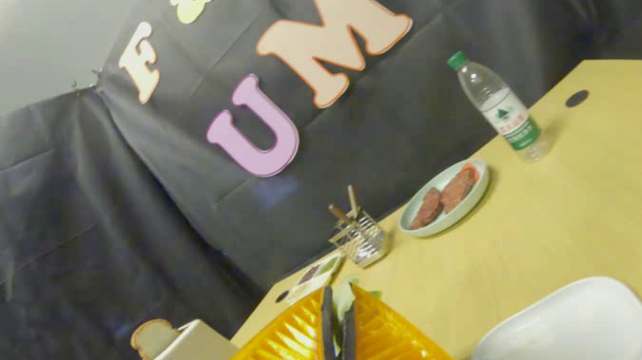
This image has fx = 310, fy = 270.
[request] What depth does the camera see the orange ribbed tray at column 392, row 346 at? Tell me briefly.
[reply] 92 mm or so.
[request] Is pixel column 393, row 30 nearer the camera than pixel column 232, row 195, or is it the reverse? Tell me briefly.
[reply] That's pixel column 393, row 30.
[request] Is pixel column 273, row 258 in excess of 500 mm from the lens? Write 1 for yes and 0 for no.
[reply] 1
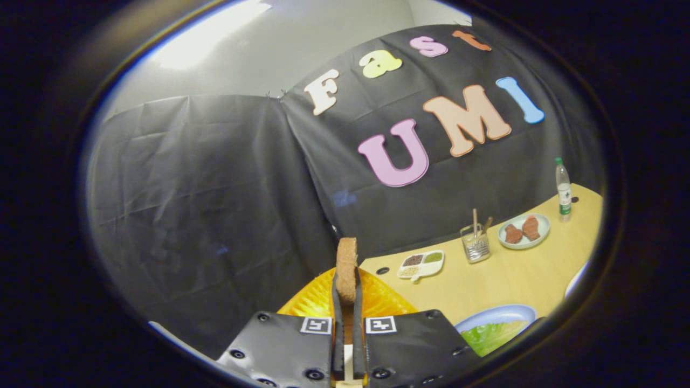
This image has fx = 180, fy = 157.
[request] What depth does the camera see pixel column 452, row 167 at? Tell me briefly.
[reply] 682 mm or so.
[request] Is pixel column 423, row 240 nearer the camera than pixel column 263, row 289, or is it the reverse? Tell me briefly.
[reply] That's pixel column 263, row 289.
[request] Is the small white divided dish at column 423, row 265 in excess of 300 mm from the lens? Write 1 for yes and 0 for no.
[reply] 1
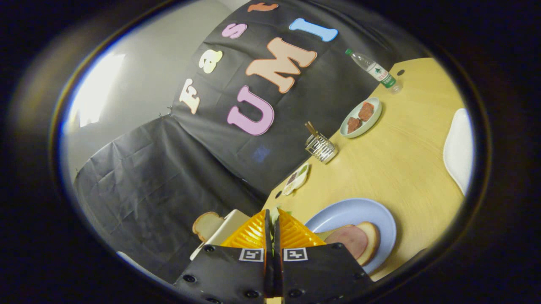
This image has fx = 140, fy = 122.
[request] What depth does the camera see the white toaster at column 226, row 231 at? Tell me briefly.
[reply] 249 mm or so.
[request] Is pixel column 156, row 163 nearer the camera than the blue plate at column 380, row 211, or is it the reverse? Tell me briefly.
[reply] That's the blue plate at column 380, row 211.
[request] Is pixel column 224, row 116 in excess of 2000 mm from the lens? Write 1 for yes and 0 for no.
[reply] 0
